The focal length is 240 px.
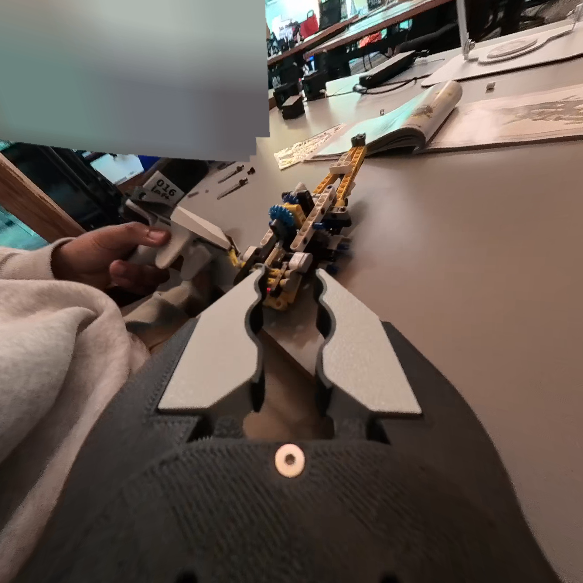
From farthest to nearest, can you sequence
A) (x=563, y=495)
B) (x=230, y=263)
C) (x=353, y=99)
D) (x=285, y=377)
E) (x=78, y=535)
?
1. (x=353, y=99)
2. (x=230, y=263)
3. (x=285, y=377)
4. (x=563, y=495)
5. (x=78, y=535)

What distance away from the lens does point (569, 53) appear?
0.325 m

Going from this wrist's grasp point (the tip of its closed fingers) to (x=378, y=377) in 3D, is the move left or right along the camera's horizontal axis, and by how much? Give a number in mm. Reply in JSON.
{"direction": "right", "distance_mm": 25}

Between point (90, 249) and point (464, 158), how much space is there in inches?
15.26

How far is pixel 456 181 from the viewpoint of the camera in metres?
0.232

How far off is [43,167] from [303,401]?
2.418 m

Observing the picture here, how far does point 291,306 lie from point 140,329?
0.588 ft

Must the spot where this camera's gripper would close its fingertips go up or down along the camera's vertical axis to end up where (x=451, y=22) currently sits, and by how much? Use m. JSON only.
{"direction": "up", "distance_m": 1.572}

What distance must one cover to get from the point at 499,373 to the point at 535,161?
8.25 inches

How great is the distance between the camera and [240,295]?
107 mm

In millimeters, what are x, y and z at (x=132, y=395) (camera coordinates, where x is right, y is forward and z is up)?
(-43, 66, -28)

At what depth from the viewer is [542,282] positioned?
0.464 feet

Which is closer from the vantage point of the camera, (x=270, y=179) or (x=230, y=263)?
(x=230, y=263)

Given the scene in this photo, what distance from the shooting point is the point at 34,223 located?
1455 mm

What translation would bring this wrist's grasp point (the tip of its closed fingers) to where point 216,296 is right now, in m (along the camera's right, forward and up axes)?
(-0.080, 0.109, -0.020)

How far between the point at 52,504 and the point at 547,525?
0.193 m

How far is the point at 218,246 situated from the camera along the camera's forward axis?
0.219m

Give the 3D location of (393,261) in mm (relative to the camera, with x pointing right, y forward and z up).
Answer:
(80, 193, 24)

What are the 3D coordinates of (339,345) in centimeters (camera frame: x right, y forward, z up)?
(1.6, 8.2, -1.8)

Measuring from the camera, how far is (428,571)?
0.037 meters

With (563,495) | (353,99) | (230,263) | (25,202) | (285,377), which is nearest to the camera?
(563,495)

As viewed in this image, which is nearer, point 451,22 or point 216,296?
point 216,296

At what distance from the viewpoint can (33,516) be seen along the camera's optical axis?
0.332 ft

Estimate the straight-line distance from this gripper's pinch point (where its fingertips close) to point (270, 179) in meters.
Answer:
0.309

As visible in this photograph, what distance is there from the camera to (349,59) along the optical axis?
1.917 metres

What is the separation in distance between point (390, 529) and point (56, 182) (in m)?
2.564

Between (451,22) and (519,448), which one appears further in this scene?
(451,22)
